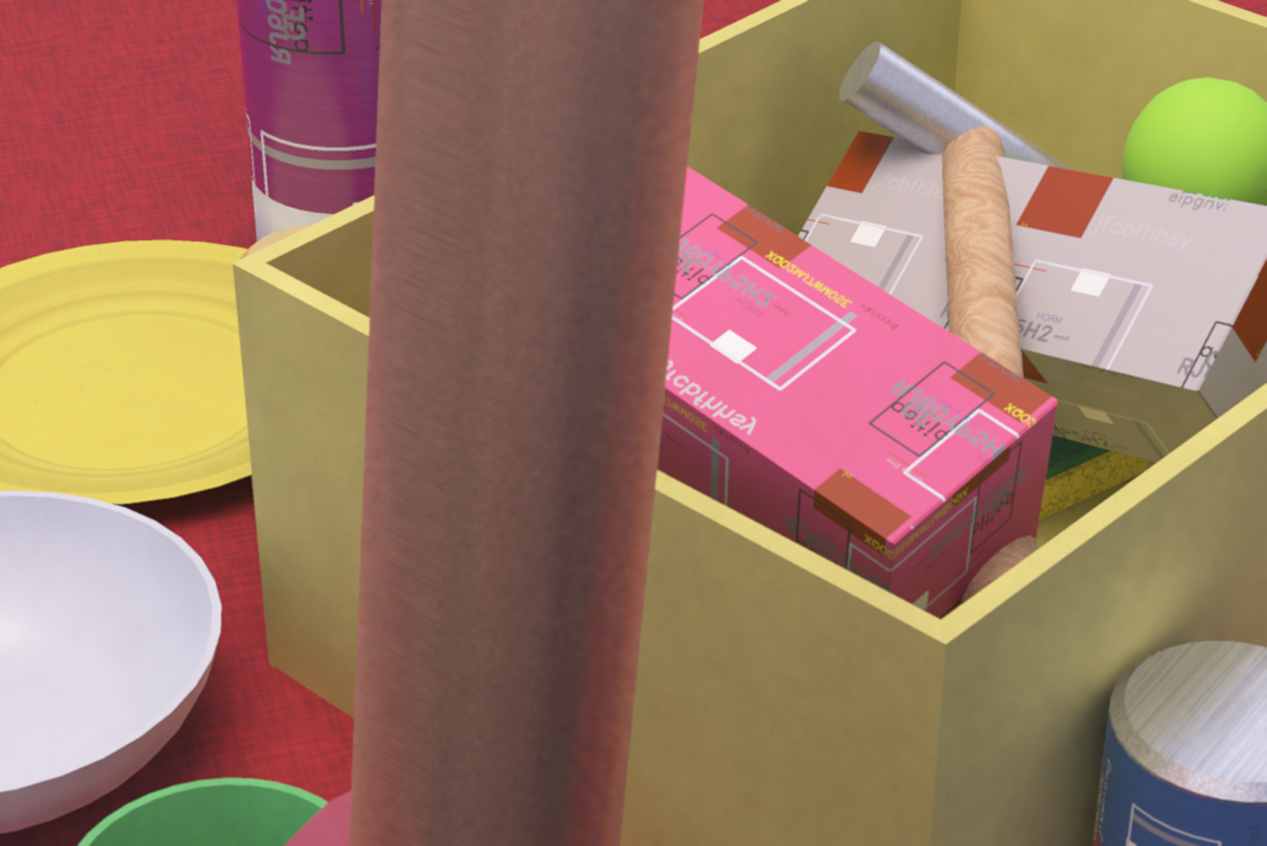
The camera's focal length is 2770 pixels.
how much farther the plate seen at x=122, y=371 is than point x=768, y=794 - 13 inches
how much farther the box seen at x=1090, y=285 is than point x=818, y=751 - 7 inches
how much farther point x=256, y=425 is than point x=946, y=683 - 8 inches
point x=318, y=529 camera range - 38 inches
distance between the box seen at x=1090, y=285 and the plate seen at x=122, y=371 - 17 inches
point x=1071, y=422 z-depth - 41 inches
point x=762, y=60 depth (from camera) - 43 inches
